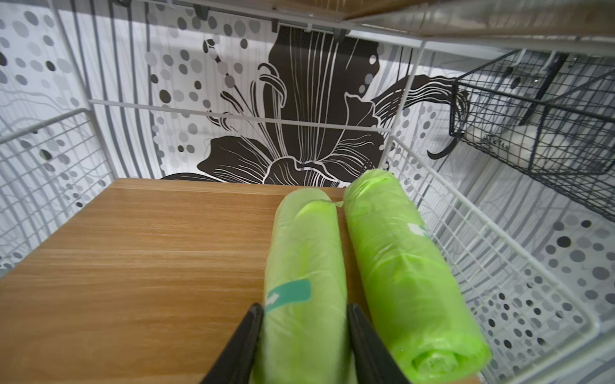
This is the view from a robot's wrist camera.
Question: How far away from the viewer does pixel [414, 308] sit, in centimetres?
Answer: Around 10 centimetres

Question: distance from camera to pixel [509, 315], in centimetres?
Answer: Around 38 centimetres

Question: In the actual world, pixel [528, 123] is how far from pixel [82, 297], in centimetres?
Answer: Around 55 centimetres

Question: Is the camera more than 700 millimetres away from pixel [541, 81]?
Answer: No

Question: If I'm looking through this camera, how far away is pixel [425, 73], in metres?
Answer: Around 0.32 metres

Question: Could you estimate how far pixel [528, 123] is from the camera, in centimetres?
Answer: Around 33 centimetres

